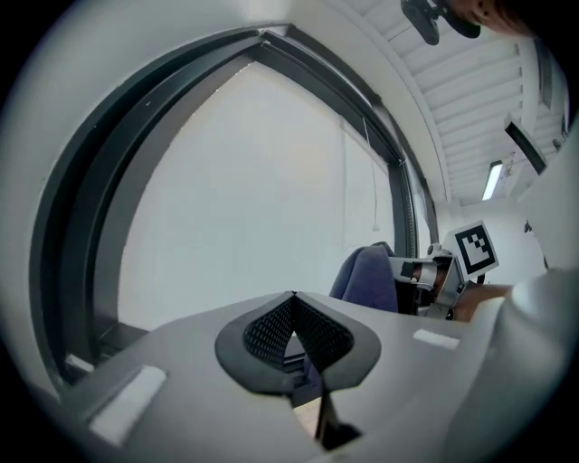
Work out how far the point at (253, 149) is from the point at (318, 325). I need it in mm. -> 282mm
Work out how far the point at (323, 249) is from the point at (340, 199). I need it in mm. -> 150mm
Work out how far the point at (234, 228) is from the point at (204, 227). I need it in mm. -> 46mm
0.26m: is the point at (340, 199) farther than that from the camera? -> yep
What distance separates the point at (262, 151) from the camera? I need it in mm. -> 247mm
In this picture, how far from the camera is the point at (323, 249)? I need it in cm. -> 29.3cm
